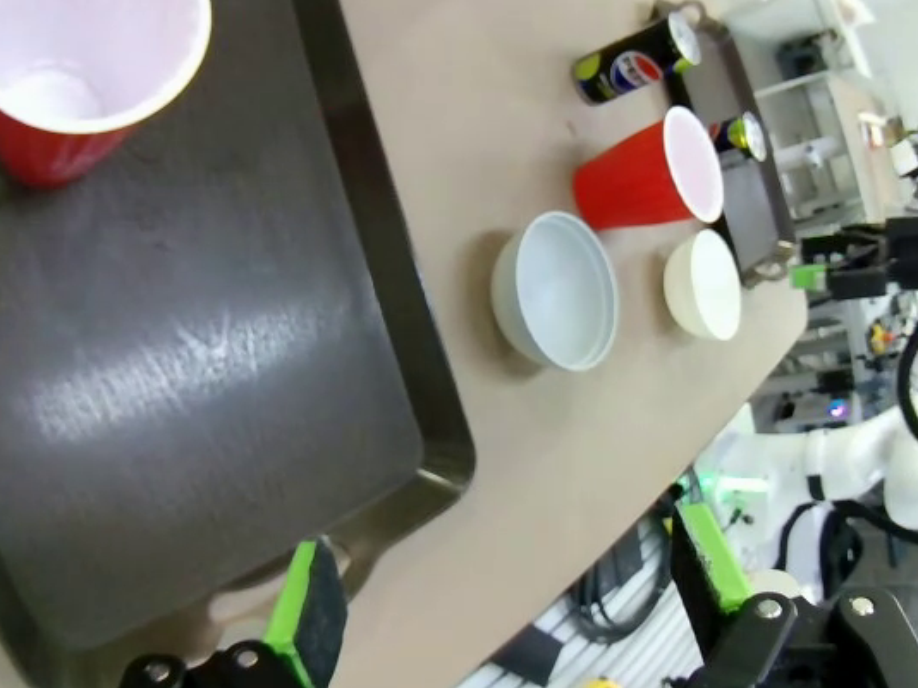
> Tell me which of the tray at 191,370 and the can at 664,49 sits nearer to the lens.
tray
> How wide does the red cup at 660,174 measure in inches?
3.0
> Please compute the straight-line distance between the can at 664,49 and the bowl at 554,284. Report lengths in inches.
9.5
